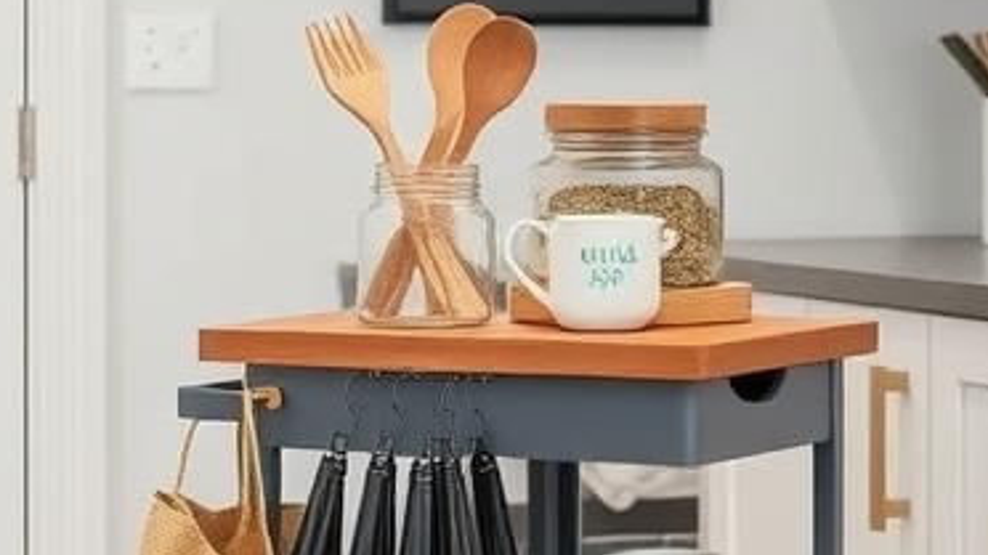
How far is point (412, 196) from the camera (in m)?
3.121
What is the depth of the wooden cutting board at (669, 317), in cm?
309.6
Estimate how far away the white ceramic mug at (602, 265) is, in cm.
299.8
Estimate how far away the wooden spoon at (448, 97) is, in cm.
314.3
